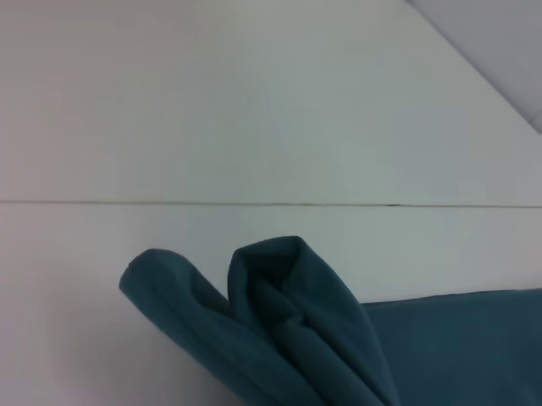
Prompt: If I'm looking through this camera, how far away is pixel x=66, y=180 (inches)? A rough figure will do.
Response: 14 in

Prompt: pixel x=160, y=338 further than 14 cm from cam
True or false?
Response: True

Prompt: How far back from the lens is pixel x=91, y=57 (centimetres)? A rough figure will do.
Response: 46 cm

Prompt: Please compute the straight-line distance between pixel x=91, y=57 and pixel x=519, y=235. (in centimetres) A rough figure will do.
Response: 48 cm

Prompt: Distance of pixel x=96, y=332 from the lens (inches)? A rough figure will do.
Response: 11 in

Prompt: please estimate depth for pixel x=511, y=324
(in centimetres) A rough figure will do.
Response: 43 cm

